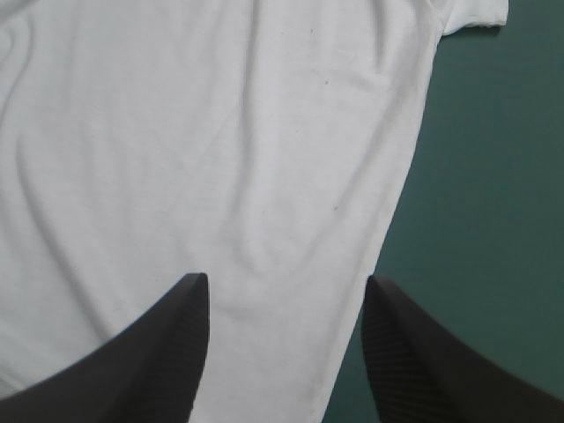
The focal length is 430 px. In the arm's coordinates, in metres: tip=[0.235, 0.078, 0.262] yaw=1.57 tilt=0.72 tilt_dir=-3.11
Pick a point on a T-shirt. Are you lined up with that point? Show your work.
T-shirt: pixel (220, 159)
Where the gripper would land if lowered vertically: (285, 334)
Gap right in the image ≈ -0.052 m
Gap up in the image ≈ 0.126 m
Image right, in the arm's axes = (cos(yaw), sin(yaw)) = (cos(1.57), sin(1.57)) = (0.001, 1.000)
Image up, in the arm's axes = (-sin(yaw), cos(yaw)) = (-1.000, 0.001)
Move = gap right · image right + gap up · image up = -0.052 · (0.001, 1.000) + 0.126 · (-1.000, 0.001) = (-0.126, -0.052) m
Target = tip + move = (0.235, 0.078) + (-0.126, -0.052) = (0.109, 0.026) m
Distance to move = √((-0.126)² + (-0.052)²) = 0.136 m
Lined up (within 0.02 m)? 0.136 ≥ 0.02, so no
